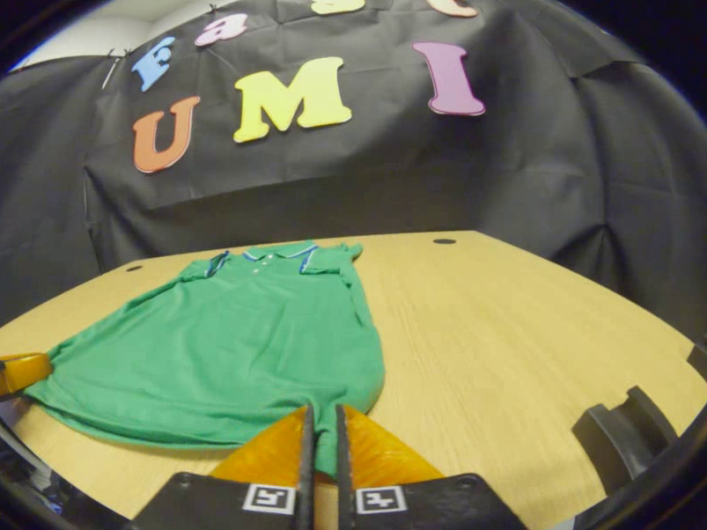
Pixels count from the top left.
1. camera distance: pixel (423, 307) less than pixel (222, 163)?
yes
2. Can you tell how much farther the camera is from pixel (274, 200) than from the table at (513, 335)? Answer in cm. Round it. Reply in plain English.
I'd say 52 cm.
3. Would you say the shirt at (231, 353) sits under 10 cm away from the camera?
no
